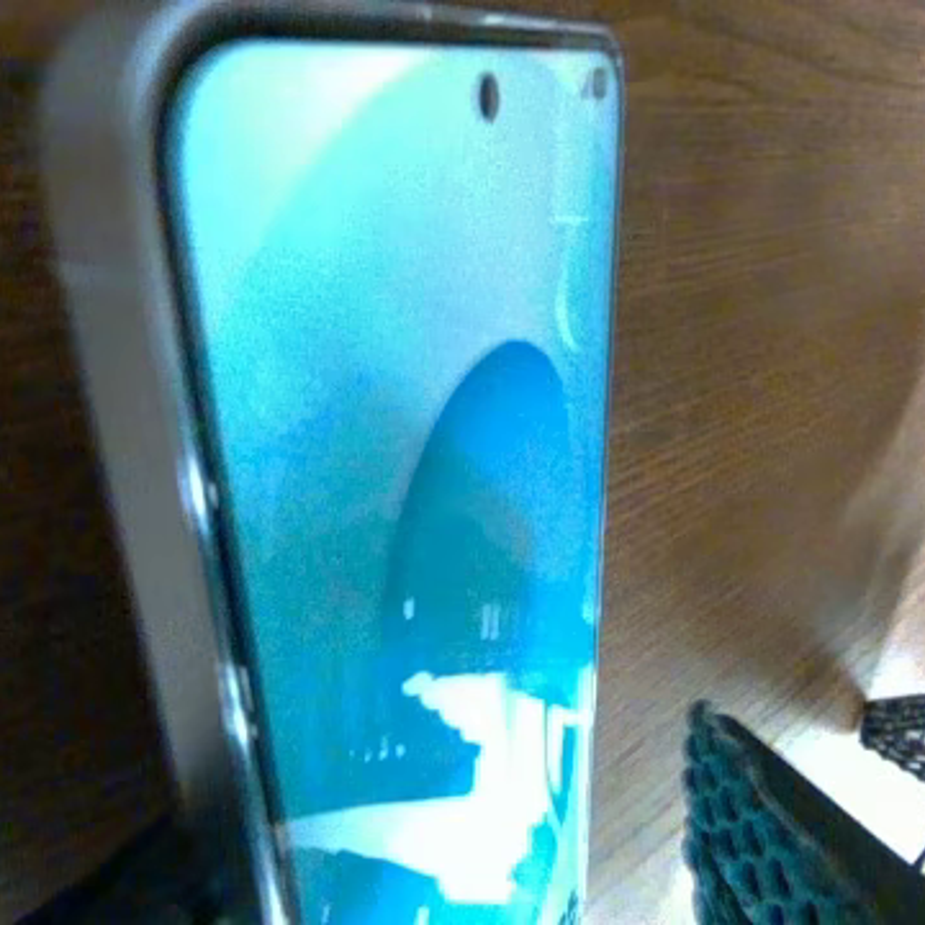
### Looking at the gripper, is the phone off to its left or its right?
A. left B. right
A. left

### Estimate depth: the phone.
A. 3.4 centimetres B. 6.5 centimetres
B. 6.5 centimetres

